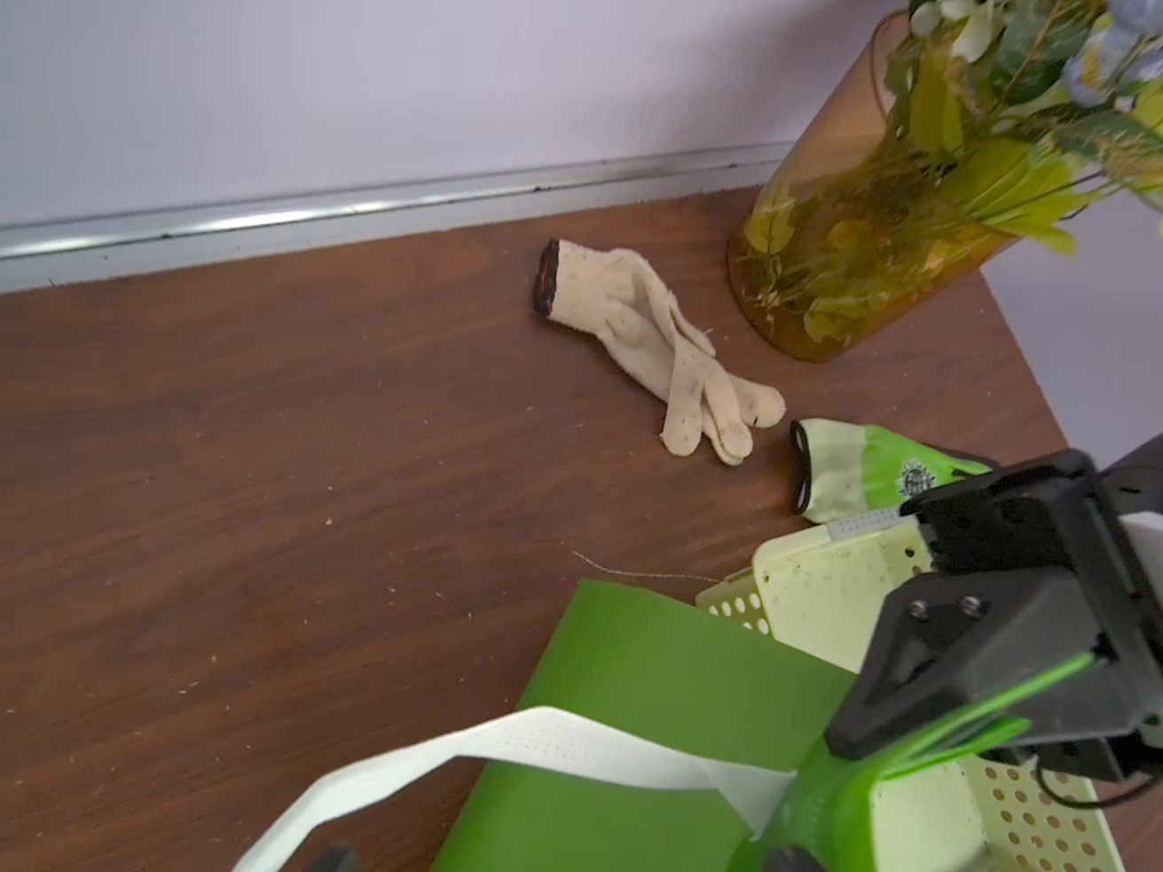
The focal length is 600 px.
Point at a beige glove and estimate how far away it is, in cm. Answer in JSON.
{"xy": [650, 348], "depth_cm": 45.7}
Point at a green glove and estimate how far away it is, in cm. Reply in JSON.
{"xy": [864, 477], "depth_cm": 49.0}
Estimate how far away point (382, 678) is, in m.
0.346
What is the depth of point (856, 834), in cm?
14.7
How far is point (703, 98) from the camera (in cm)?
48.3
